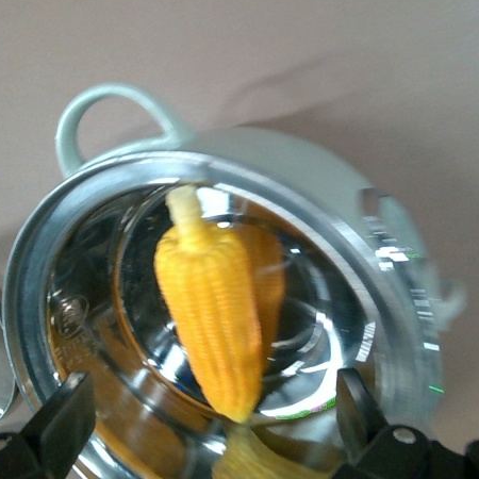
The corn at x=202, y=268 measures 2 inches across.
